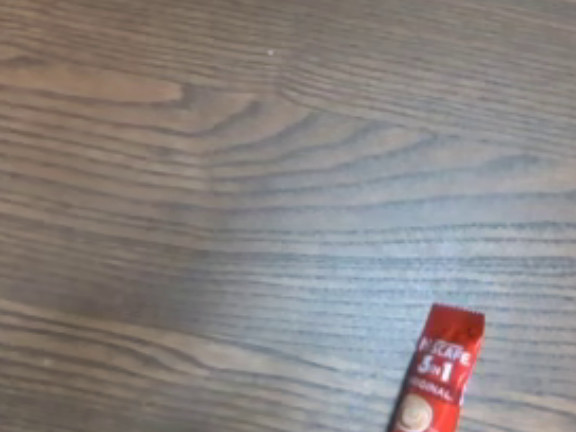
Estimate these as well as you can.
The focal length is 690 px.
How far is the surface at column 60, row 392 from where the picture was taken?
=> 32.3 cm
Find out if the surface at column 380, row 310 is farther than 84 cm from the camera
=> no
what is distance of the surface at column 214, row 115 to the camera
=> 34.9 cm
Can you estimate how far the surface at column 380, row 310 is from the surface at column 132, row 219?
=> 12.9 cm
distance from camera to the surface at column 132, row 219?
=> 33.8 cm
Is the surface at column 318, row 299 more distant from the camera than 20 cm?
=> yes
